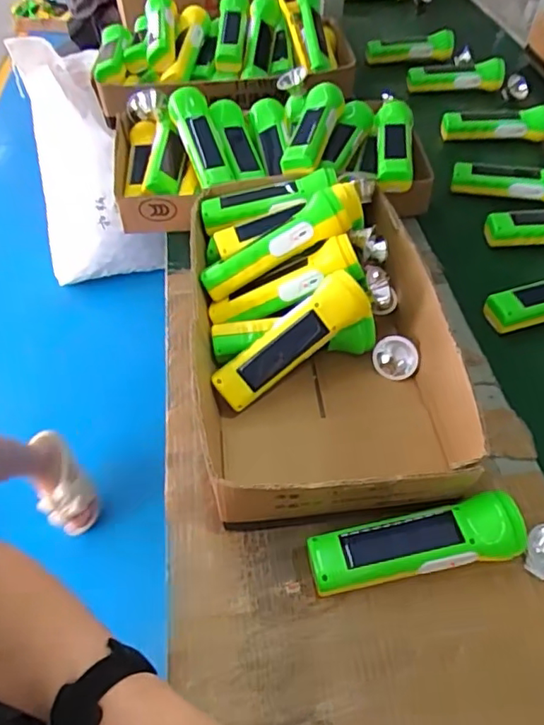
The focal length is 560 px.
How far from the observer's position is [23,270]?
180.6 centimetres

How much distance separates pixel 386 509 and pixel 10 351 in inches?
66.43

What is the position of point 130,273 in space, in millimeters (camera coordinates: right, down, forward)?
(-411, -257, 1636)

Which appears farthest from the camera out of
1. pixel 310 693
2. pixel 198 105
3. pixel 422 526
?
pixel 198 105

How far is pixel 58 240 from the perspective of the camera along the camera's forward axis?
1.634 m

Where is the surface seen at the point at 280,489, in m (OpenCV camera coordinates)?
(0.006, 0.093, 0.414)

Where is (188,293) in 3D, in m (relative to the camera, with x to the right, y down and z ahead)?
(-0.098, -0.081, 0.665)

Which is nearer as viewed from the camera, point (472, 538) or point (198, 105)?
point (472, 538)

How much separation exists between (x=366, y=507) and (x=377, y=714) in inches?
5.61

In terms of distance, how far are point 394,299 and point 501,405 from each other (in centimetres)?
15.5

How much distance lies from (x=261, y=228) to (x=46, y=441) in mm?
784

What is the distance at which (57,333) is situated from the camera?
5.822ft

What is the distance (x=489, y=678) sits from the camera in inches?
15.90

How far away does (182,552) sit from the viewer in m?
0.465

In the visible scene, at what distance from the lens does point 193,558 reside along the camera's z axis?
46.2 centimetres

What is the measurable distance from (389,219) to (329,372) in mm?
193

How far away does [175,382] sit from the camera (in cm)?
58.5

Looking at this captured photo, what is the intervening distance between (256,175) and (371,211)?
15.3 cm

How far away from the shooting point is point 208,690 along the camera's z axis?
15.76 inches

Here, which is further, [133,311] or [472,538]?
[133,311]

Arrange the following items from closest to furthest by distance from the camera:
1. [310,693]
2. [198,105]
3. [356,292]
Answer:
1. [310,693]
2. [356,292]
3. [198,105]

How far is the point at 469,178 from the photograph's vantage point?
0.787 metres

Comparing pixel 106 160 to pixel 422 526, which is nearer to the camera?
pixel 422 526
